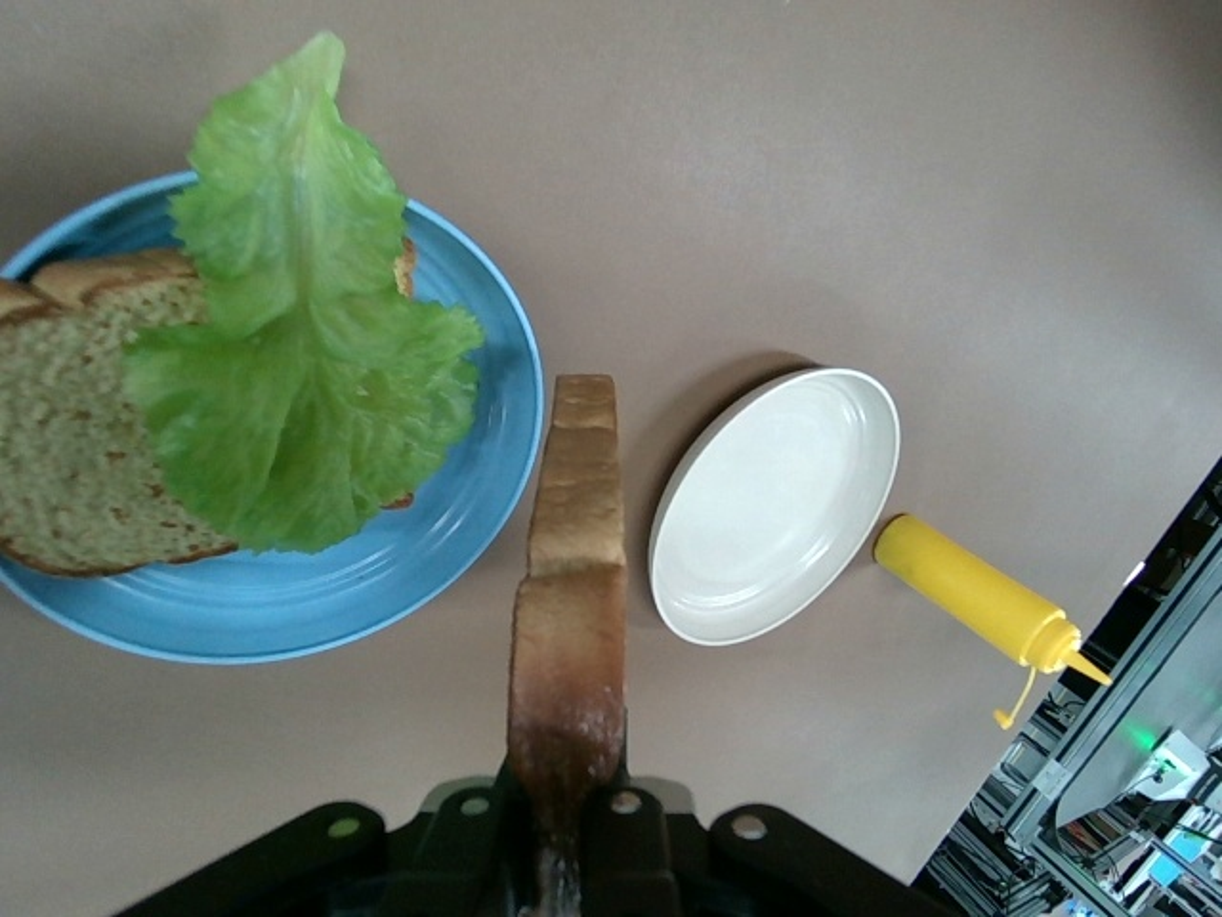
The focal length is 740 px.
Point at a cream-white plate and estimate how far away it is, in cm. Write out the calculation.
Pixel: (774, 497)
Edge pixels: (661, 612), (884, 390)
Size in pixels = sqrt((884 - 661)**2 + (612 - 390)**2) = 315 px
Physical size ~ 19.4 cm
Distance = focal length * physical size / size in pixels = 740 * 19.4 / 315 = 45.6 cm
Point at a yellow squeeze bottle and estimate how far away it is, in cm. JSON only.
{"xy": [1016, 619], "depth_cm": 52.0}
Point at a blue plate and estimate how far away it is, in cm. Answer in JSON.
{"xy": [239, 606], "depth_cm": 31.1}
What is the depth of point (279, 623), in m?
0.32
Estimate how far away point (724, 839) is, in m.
0.11
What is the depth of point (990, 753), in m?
1.12
